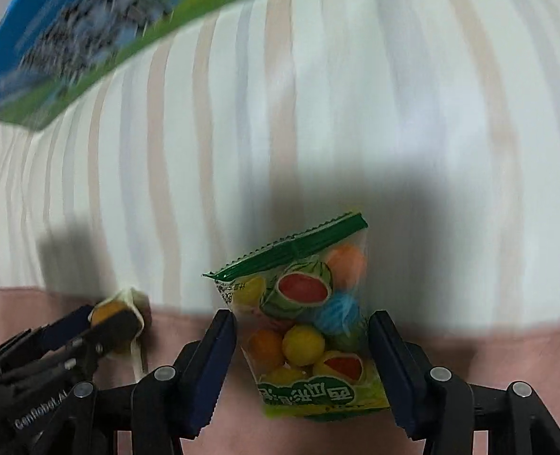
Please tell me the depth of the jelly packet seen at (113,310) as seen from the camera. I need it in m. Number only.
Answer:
0.150
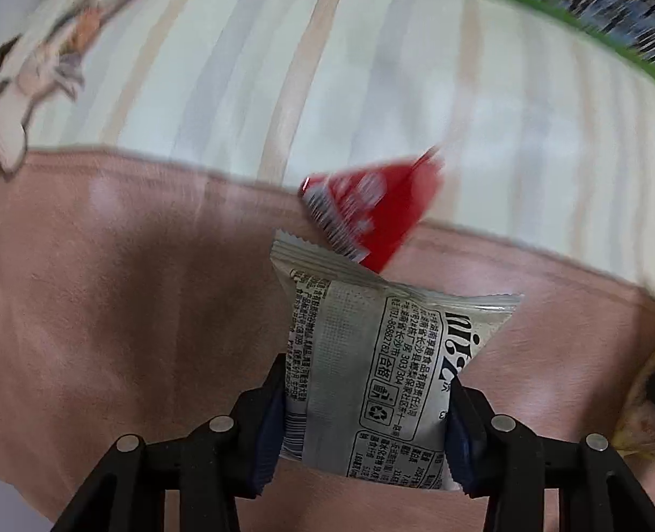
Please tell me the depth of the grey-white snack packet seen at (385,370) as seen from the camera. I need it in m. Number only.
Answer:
0.093
